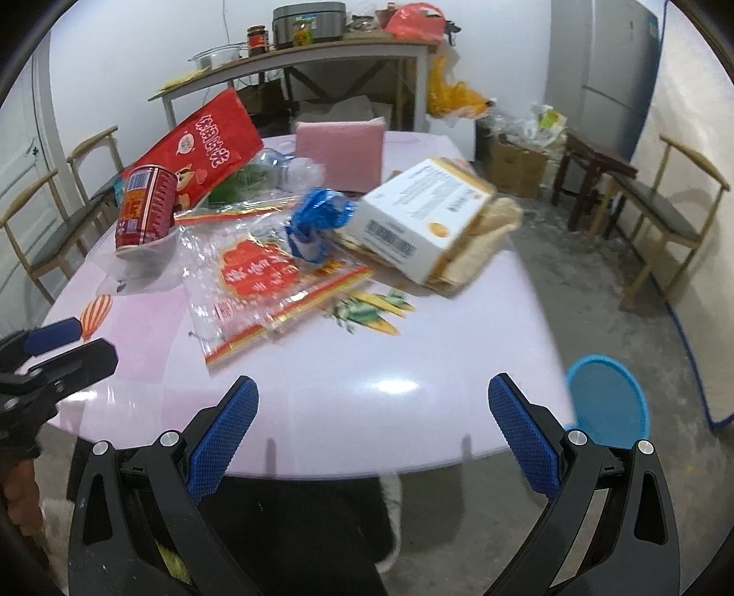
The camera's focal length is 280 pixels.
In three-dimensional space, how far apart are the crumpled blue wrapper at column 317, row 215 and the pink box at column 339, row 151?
approx 5 in
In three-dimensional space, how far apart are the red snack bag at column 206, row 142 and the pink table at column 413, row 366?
approx 14 in
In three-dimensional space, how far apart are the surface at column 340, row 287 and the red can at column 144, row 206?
approx 10 in
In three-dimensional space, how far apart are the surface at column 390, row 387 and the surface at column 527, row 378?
approx 4 in
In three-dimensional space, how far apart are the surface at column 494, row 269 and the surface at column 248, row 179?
approx 12 in
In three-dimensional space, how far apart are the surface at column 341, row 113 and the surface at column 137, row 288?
approx 55 in
